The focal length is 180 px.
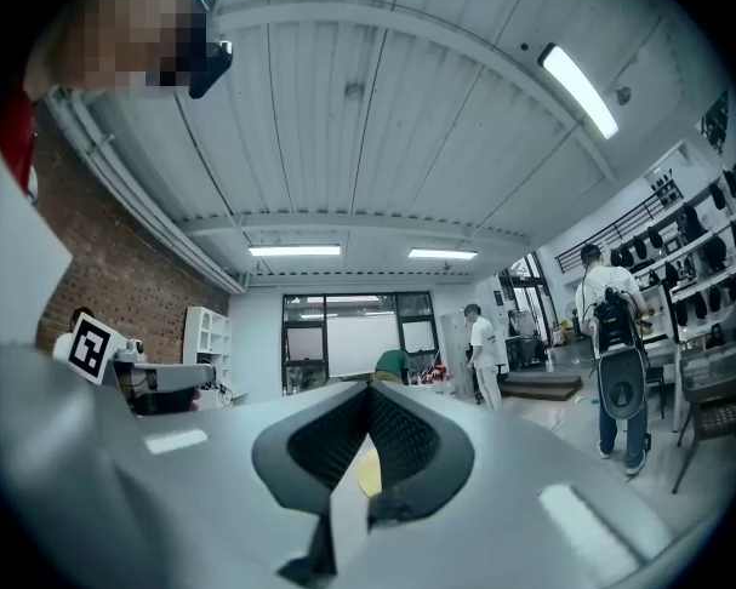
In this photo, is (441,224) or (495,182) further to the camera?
(441,224)

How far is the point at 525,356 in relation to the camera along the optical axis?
11.130 ft

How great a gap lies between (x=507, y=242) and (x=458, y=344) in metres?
2.098

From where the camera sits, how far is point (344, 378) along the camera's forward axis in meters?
3.543

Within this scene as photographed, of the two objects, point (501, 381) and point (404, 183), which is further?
point (501, 381)

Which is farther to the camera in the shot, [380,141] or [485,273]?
[485,273]

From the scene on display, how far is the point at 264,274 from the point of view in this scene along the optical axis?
3.490 m

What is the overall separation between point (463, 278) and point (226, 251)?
5075mm

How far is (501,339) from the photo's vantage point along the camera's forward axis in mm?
3429

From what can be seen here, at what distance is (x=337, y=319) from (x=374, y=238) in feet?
6.552

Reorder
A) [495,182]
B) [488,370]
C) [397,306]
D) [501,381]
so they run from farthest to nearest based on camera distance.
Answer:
[397,306]
[501,381]
[488,370]
[495,182]

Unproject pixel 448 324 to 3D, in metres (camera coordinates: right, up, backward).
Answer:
(1.684, -0.632, -3.623)

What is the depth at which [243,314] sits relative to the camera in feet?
10.861

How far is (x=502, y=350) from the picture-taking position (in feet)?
10.961

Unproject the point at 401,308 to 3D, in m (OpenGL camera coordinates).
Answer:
(0.792, -0.327, -4.185)

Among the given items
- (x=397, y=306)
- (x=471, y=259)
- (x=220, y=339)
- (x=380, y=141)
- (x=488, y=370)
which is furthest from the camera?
(x=397, y=306)

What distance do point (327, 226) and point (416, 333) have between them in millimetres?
3088

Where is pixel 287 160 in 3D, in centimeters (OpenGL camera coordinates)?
(-72.6, 120.6, -133.8)

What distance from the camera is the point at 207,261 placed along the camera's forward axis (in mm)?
2064

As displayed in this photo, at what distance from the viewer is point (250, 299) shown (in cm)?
343.8

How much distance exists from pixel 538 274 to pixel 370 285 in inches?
235.23

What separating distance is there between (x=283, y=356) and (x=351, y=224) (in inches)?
114.04

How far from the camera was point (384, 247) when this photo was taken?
2.945 meters
